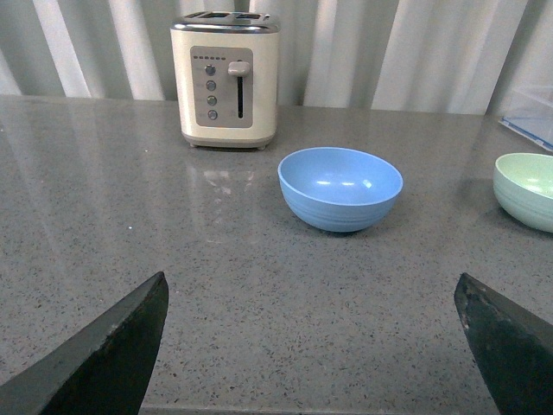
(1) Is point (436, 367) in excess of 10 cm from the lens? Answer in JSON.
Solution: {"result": true}
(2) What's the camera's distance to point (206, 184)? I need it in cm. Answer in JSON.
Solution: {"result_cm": 46.0}
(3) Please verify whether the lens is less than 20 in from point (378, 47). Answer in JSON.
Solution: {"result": false}
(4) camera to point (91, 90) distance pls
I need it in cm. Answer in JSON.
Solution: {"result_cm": 77.5}
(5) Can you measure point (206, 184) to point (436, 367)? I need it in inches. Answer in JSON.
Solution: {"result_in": 13.1}
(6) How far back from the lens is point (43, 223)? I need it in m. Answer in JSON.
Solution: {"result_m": 0.376}
